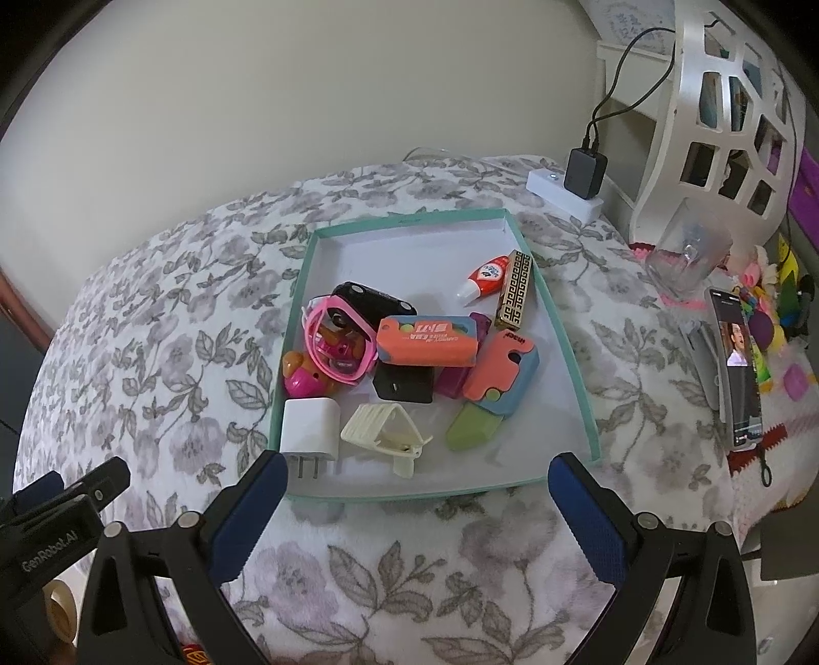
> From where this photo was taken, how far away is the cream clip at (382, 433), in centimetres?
18.3 cm
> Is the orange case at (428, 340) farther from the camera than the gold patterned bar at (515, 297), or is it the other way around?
the gold patterned bar
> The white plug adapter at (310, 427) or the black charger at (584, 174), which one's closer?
the white plug adapter
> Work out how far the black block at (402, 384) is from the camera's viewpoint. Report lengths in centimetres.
22.7 cm
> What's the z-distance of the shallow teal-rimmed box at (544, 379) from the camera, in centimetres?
24.4 cm
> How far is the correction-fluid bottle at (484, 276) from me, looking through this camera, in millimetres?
283 mm
